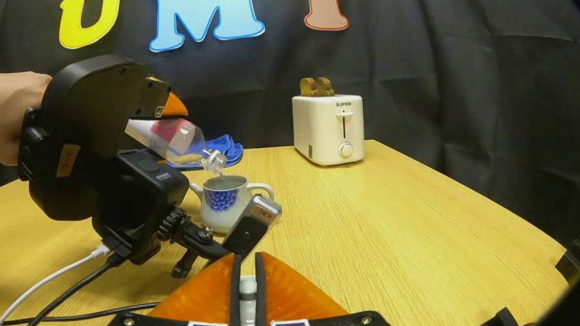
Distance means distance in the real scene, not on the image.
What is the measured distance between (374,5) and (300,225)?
813 mm

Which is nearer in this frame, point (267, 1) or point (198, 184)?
point (198, 184)

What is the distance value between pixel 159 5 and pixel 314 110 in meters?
0.600

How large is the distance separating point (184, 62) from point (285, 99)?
317 millimetres

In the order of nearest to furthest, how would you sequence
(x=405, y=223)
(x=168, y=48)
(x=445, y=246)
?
(x=445, y=246) < (x=405, y=223) < (x=168, y=48)

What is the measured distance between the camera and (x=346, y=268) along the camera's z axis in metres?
0.226

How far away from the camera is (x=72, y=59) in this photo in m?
0.509

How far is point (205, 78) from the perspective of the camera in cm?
63.6

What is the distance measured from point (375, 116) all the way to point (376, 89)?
0.096 meters

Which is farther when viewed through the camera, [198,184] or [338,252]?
[198,184]

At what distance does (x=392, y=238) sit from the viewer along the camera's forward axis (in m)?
0.268

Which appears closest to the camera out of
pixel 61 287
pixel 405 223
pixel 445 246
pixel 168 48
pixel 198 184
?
pixel 61 287

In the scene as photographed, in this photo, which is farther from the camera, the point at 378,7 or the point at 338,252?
the point at 378,7

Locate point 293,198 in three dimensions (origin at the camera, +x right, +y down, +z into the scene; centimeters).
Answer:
(0.7, 6.4, 39.6)

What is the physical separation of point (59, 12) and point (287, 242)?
1.087m

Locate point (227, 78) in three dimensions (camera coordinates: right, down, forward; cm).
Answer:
(-16.9, -27.2, 64.7)

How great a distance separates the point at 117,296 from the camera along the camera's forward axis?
0.540 feet

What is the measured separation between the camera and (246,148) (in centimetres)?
72.2

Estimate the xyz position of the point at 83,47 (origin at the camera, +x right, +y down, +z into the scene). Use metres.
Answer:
(-0.646, -0.422, 0.508)

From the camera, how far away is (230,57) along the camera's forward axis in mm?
630

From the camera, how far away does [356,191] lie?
406 millimetres

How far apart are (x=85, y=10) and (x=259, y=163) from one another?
843mm

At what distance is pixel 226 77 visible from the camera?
0.646 meters
